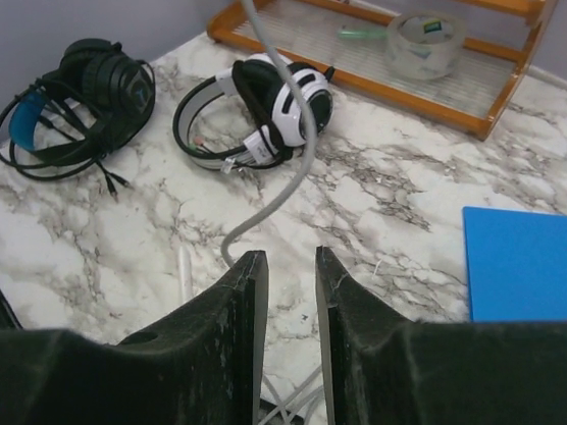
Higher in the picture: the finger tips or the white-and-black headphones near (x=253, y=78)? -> The white-and-black headphones near (x=253, y=78)
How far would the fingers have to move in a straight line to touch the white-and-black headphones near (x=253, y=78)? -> About 39.7cm
